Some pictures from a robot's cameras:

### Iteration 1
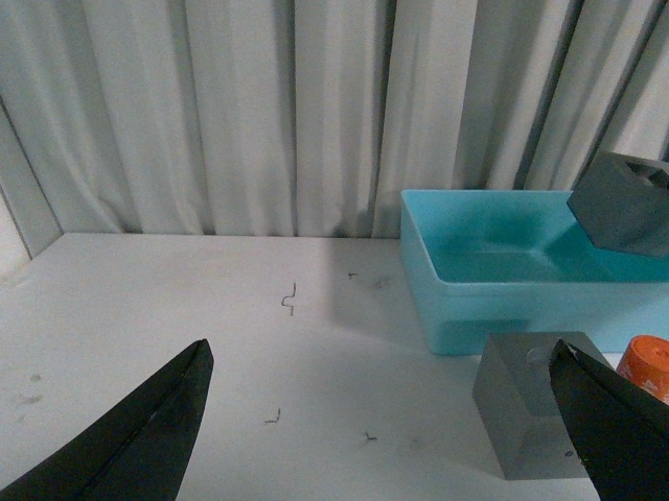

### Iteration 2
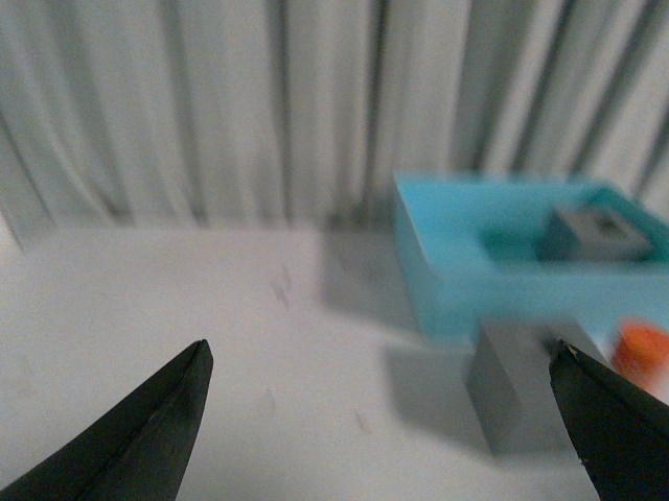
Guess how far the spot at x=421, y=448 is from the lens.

Around 0.352m.

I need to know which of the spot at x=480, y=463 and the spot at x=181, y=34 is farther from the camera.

The spot at x=181, y=34, it's more distant.

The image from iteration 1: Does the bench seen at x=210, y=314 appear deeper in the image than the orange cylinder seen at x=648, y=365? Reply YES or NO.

YES

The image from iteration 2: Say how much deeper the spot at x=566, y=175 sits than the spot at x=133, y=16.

0.147m farther.

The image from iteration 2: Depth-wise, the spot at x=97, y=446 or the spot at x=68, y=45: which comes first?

That's the spot at x=97, y=446.

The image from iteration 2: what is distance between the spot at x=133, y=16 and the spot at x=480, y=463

0.594m or so.

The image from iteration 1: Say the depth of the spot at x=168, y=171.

Roughly 0.598m.

